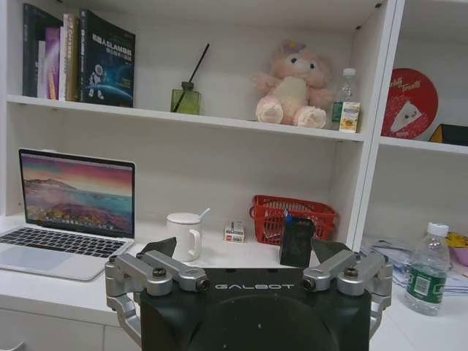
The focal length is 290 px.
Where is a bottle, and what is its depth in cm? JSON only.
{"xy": [425, 267], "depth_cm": 53.2}
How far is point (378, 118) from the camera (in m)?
0.682
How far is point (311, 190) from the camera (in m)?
0.950
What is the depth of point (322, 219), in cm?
79.7
